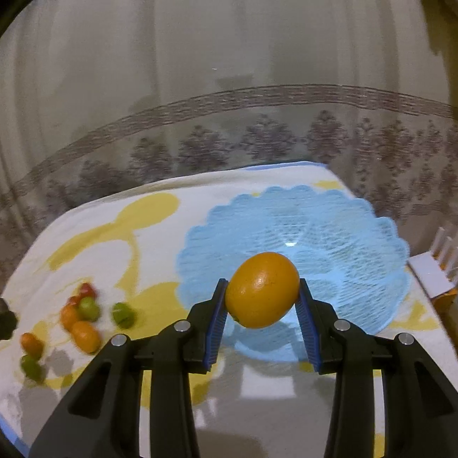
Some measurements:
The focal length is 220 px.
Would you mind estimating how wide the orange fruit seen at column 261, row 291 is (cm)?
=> 3.3 cm
